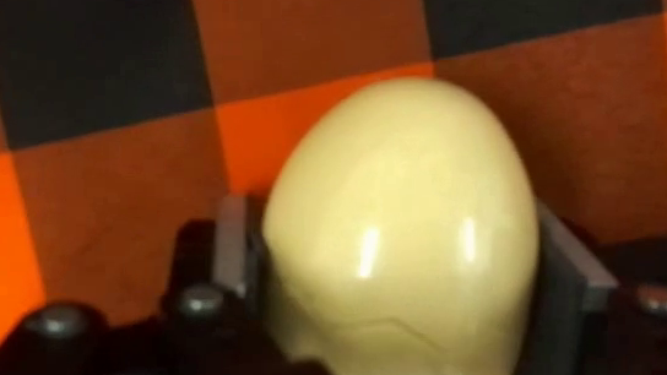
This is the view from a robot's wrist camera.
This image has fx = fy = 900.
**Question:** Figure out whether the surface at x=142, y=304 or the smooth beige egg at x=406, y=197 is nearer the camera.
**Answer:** the smooth beige egg at x=406, y=197

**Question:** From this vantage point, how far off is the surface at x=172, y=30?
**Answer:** 15.9 centimetres

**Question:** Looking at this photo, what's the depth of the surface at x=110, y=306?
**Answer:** 17.1 centimetres

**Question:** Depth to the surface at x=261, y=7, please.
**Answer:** 15.9 centimetres

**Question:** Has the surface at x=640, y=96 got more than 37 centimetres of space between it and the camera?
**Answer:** nope

